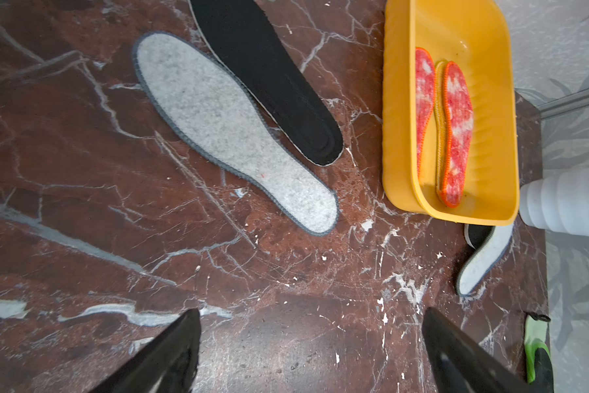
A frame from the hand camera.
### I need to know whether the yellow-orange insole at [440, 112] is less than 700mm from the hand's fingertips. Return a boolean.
True

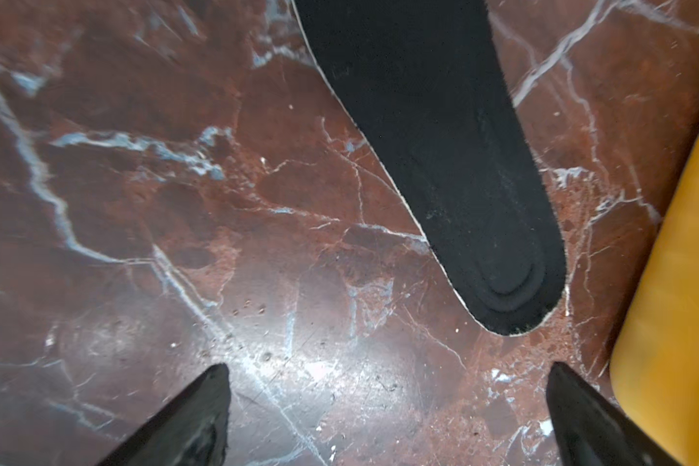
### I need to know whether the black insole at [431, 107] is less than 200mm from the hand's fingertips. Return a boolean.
True

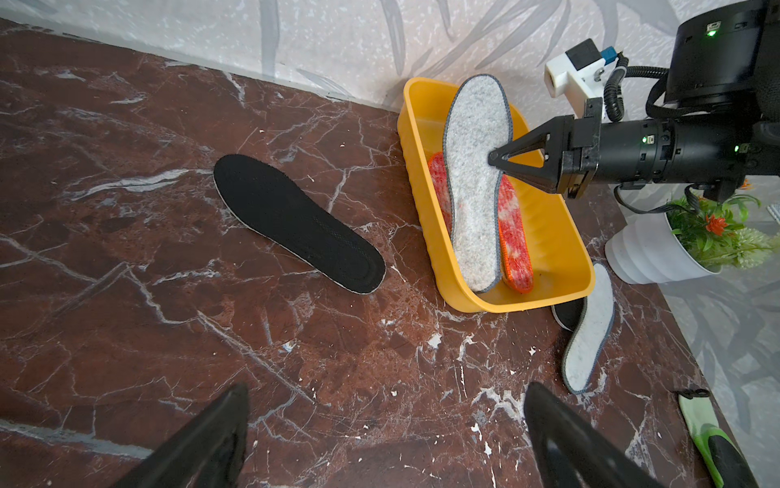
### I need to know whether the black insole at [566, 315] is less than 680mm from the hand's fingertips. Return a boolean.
True

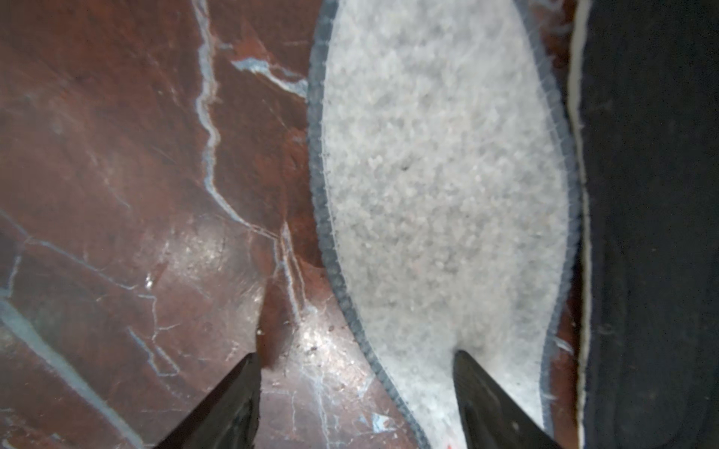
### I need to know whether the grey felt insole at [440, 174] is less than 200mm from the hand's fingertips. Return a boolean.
True

